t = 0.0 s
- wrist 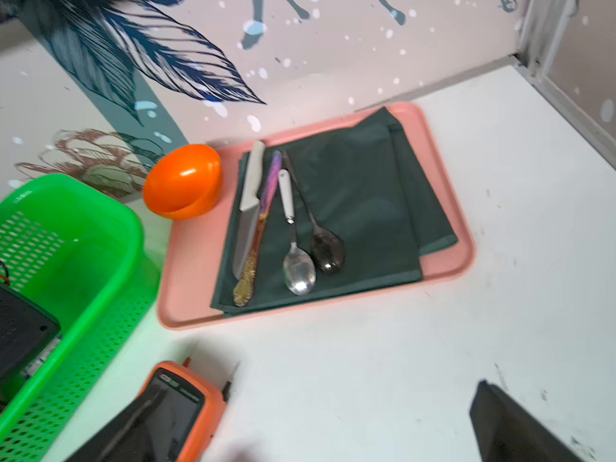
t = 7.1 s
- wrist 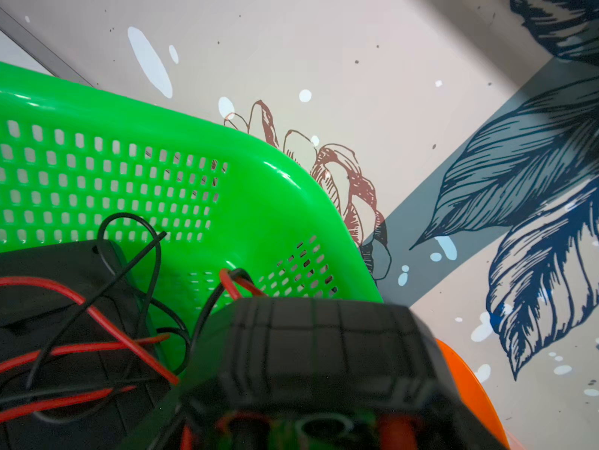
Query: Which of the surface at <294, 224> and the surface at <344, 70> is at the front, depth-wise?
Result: the surface at <294, 224>
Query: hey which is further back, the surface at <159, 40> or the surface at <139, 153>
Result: the surface at <159, 40>
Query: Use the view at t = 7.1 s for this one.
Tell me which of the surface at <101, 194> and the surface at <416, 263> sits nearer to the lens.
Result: the surface at <101, 194>
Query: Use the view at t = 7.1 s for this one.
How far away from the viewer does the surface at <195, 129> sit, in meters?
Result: 0.151 m
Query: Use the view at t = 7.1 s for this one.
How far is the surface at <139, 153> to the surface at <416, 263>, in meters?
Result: 0.253 m
